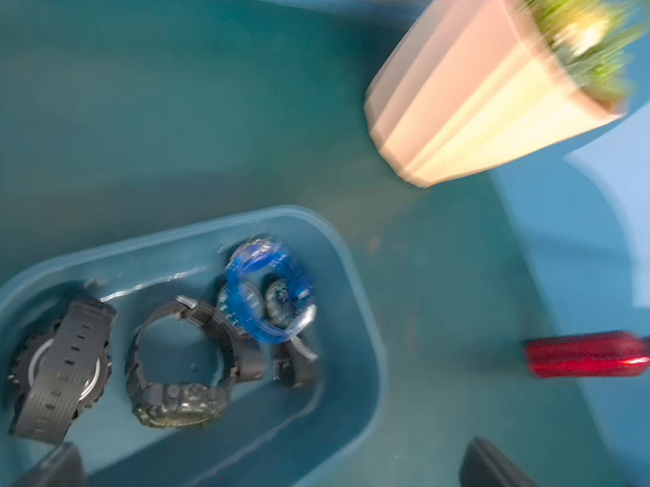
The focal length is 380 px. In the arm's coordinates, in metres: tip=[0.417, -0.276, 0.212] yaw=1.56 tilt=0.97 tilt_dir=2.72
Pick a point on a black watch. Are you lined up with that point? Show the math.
Black watch: at (170, 404)
Going straight down, the gripper lands at: (139, 407)
Gap right in the image: about 0.016 m
Gap up in the image: about 0.001 m
Image right, in the arm's axes = (cos(yaw), sin(yaw)) = (cos(1.56), sin(1.56)) = (0.011, 1.000)
Image up, in the arm's axes = (-sin(yaw), cos(yaw)) = (-1.000, 0.011)
Move = gap right * image right + gap up * image up = 0.016 * (0.011, 1.000) + 0.001 * (-1.000, 0.011) = (-0.001, 0.016) m
New position = tip + move = (0.417, -0.276) + (-0.001, 0.016) = (0.416, -0.260) m
Length of the move = sqrt((-0.001)^2 + 0.016^2) = 0.016 m
Lined up (within 0.02 m)? 0.016 < 0.02, so yes
